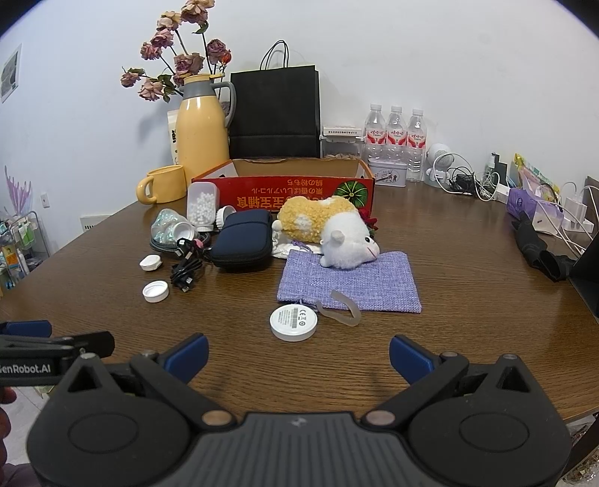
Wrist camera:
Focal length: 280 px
(1) Ranking the red cardboard box at <274, 187> and the white round plastic disc at <293, 321> by distance from the camera, which comes out farther?
Solution: The red cardboard box.
(2) Ranking point <62, 225> and point <360, 63> by distance from the camera, which comes out farther?
Solution: Point <62, 225>.
(3) Ranking point <105, 340> and point <404, 420> by distance from the camera, which comes out farther?
Solution: Point <105, 340>.
(4) Ranking point <447, 332> and point <440, 169> by distance from the camera, which comes out farther?
Solution: Point <440, 169>.
(5) From where this photo was taken, how far away is point <479, 133>?
Solution: 26.7 inches.
(6) How much is the distance from the red cardboard box at <274, 187> to the white round plastic disc at <293, 321>?
Solution: 11.6 inches.
(7) Give the 3D distance separating point <404, 420> and point <360, 63>.
Solution: 35.4 inches.
(8) Point <440, 169> from point <62, 225>, distance?
Solution: 73.9 inches.
